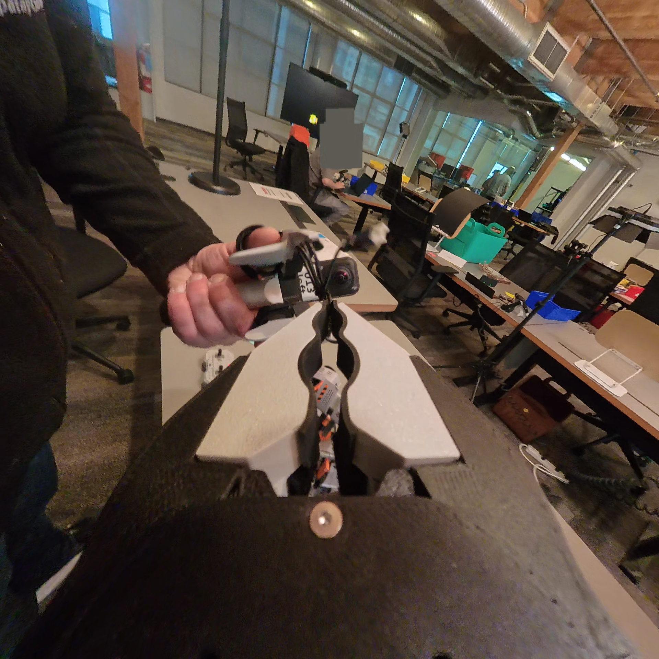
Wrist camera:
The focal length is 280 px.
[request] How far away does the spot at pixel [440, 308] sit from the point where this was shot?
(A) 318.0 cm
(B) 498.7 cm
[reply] A
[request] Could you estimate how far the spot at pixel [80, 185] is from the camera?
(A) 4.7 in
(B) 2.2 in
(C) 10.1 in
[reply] C
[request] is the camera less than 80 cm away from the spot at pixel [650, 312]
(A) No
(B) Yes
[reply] A
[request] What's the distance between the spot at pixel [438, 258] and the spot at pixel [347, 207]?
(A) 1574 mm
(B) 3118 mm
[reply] A
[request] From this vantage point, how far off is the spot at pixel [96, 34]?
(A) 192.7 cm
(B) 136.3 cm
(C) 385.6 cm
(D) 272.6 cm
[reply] C
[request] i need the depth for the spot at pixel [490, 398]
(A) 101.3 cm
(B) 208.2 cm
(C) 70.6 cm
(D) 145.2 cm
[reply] B
